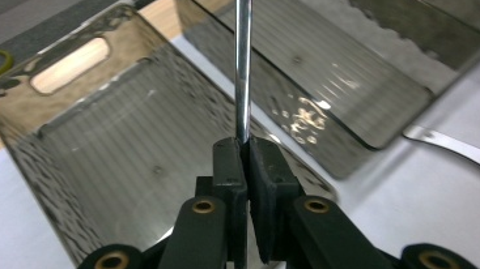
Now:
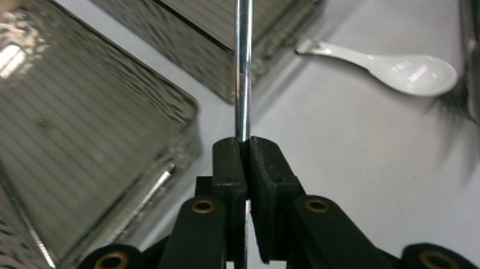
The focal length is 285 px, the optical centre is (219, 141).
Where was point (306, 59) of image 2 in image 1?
[415, 145]
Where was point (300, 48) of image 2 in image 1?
[409, 134]
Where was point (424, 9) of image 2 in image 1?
out of view
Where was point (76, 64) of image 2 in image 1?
[191, 118]
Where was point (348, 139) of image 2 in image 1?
[459, 237]
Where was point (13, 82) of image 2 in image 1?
[134, 127]
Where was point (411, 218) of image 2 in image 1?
out of view
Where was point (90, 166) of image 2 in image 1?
hidden
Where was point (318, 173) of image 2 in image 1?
hidden
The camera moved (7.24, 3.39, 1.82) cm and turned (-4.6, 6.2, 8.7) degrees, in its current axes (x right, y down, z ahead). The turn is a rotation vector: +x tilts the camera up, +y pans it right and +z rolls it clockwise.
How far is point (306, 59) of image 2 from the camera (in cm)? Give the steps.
Match in image 1: (415, 145)
Lens distortion: small
Without the rotation = (415, 145) rotated by (4.6, -6.2, -8.7) degrees = (370, 97)
Disparity in x = 370 - 306 = 64 px
Pixels from centre = 370 - 219 = 151 px
Depth = (focal length × move right - pixels from centre × move ahead) / disparity = (285 × 7.24 - 151 × 1.82) / 64 = (2063.4 - 274.82) / 64 = 1788.58 / 64 = 27.9 cm
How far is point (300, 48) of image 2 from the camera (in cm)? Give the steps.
Match in image 1: (409, 134)
Lens distortion: small
Without the rotation = (409, 134) rotated by (4.6, -6.2, -8.7) degrees = (364, 87)
Disparity in x = 364 - 300 = 64 px
Pixels from centre = 364 - 219 = 145 px
Depth = (focal length × move right - pixels from centre × move ahead) / disparity = (285 × 7.24 - 145 × 1.82) / 64 = (2063.4 - 263.9) / 64 = 1799.5 / 64 = 28.1 cm
